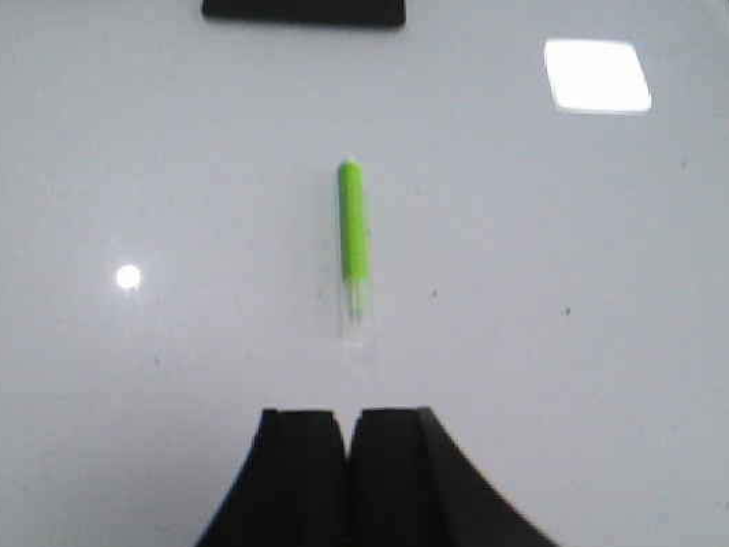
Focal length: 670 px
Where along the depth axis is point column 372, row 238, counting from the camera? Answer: 42.7 centimetres
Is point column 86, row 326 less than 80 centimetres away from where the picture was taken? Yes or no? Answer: yes
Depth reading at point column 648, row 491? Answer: 35.8 centimetres
